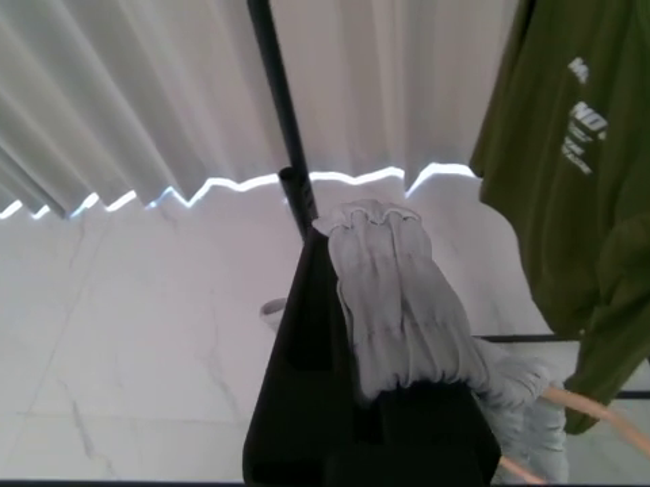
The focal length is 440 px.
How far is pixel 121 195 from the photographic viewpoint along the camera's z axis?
1.609 m

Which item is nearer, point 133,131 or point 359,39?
point 359,39

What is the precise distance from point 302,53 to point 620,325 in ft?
3.211

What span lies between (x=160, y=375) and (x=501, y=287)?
99.0 centimetres

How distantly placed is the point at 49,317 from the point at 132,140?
0.640m

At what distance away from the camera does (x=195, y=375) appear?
1220mm

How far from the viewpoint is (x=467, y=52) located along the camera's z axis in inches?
44.58

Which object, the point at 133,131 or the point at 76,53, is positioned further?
the point at 133,131

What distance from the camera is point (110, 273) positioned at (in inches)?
57.30

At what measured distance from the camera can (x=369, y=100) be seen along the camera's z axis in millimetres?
1290

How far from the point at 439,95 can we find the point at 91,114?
102.6 centimetres

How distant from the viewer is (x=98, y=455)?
112.8 cm

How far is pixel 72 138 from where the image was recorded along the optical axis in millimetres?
1378

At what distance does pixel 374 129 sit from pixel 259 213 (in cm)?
46.9

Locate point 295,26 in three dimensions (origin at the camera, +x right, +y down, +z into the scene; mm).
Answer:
(-74, -551, 1112)

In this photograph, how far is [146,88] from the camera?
124.6cm

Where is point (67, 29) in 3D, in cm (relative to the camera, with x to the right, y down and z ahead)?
(-65.5, -54.6, 108.0)

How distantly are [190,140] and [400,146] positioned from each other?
2.221ft

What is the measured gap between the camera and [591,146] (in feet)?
1.568

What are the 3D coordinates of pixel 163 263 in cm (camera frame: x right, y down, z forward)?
(-54.1, 6.6, 144.9)

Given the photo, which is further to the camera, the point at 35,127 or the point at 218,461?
the point at 35,127
